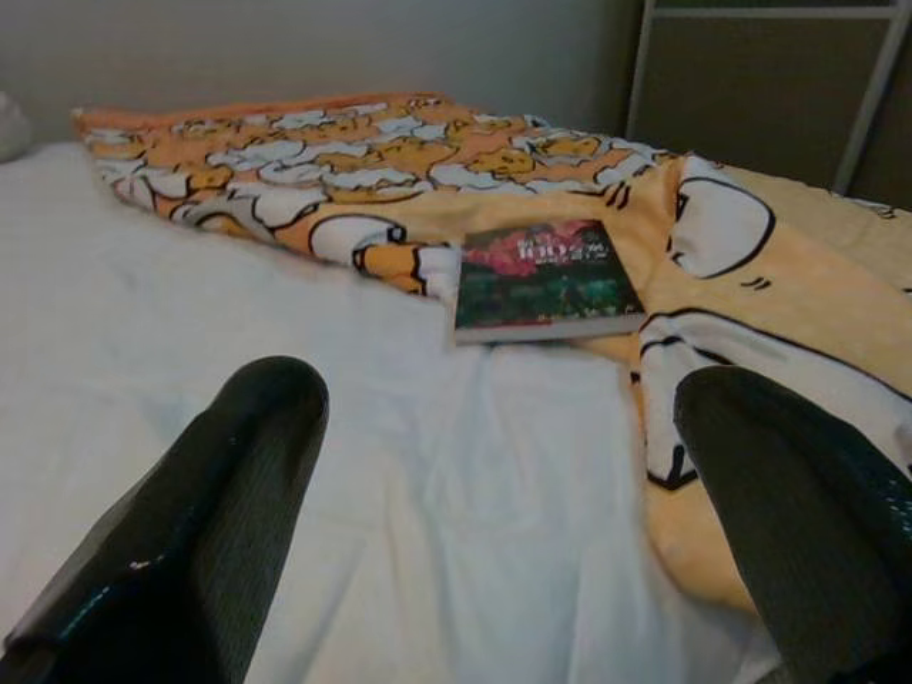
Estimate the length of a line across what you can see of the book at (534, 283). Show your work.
Real size: about 13.8 cm
Endpoints: (458, 291), (625, 274)
Size in pixels = sqrt((625 - 458)^2 + (291 - 274)^2) = 168 px
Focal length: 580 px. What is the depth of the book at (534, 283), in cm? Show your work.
Distance from the camera = focal length * real size / size in pixels = 580 * 13.8 / 168 = 47.6 cm
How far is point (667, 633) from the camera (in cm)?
28.2
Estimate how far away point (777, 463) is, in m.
0.076
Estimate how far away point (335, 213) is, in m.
0.566
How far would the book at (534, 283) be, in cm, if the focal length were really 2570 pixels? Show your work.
Distance from the camera = focal length * real size / size in pixels = 2570 * 13.8 / 168 = 211.1 cm
